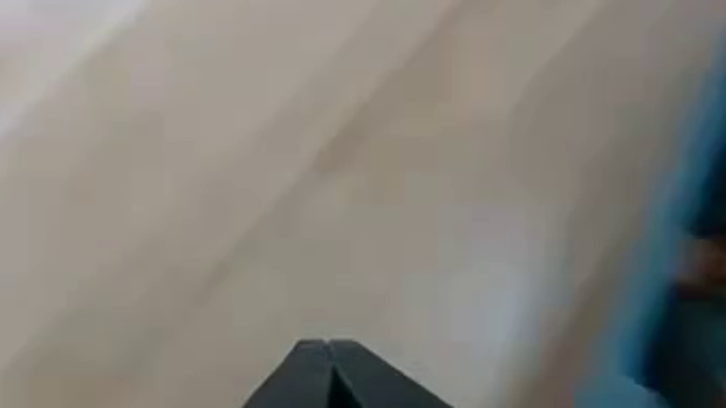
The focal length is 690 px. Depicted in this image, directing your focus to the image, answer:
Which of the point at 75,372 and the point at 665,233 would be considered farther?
the point at 665,233

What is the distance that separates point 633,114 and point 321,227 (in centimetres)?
8.6

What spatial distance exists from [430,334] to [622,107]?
0.079 m

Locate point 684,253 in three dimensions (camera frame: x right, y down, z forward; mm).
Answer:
(75, 12, 174)

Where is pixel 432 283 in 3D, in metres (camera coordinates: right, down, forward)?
(0.016, 0.019, 0.167)

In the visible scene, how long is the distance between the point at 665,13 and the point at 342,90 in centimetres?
9.0

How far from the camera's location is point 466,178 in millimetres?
177

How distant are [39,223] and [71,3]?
0.063 meters

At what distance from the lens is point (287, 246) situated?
16.6 cm

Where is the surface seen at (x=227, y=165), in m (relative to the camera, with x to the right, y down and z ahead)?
(-0.034, -0.010, 0.171)

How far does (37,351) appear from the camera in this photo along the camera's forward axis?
0.150m

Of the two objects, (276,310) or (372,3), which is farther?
(372,3)

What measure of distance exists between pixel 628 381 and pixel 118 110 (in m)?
0.138

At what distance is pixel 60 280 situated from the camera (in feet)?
0.513

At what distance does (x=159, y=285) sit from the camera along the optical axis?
15.9 cm

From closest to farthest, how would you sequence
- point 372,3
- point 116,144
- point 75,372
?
point 75,372 < point 116,144 < point 372,3

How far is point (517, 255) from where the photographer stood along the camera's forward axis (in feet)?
0.563

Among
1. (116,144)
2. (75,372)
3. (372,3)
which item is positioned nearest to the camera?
(75,372)

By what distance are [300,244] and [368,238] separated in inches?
0.65

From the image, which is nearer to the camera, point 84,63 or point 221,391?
point 221,391

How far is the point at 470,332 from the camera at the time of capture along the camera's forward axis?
0.536 feet

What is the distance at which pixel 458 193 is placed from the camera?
176mm

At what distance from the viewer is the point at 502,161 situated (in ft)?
0.590
